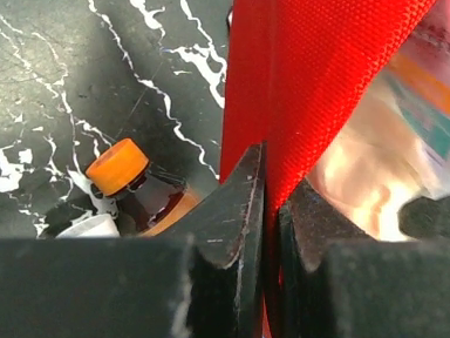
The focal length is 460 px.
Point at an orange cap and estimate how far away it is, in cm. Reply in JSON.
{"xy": [123, 163], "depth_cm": 23.3}
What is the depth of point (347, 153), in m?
0.16
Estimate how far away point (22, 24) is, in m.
0.24
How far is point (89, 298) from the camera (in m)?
0.03
